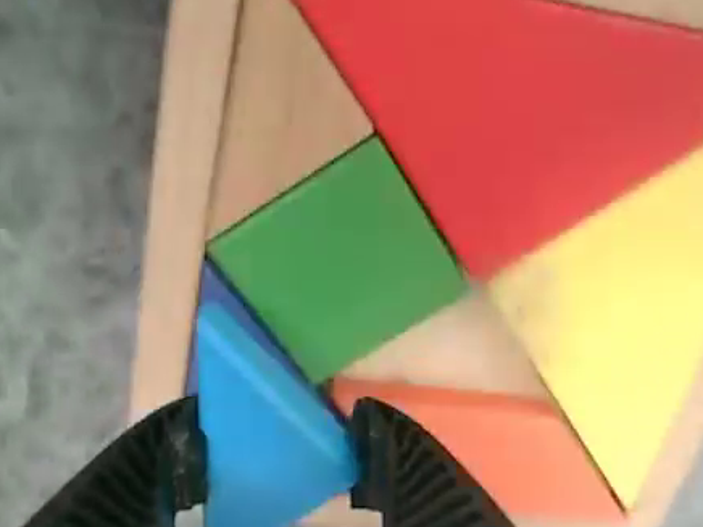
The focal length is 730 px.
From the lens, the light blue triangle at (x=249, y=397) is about 4.5 inches away.
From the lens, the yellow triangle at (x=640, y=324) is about 5.9 inches away.
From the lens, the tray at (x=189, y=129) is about 4.8 inches away.
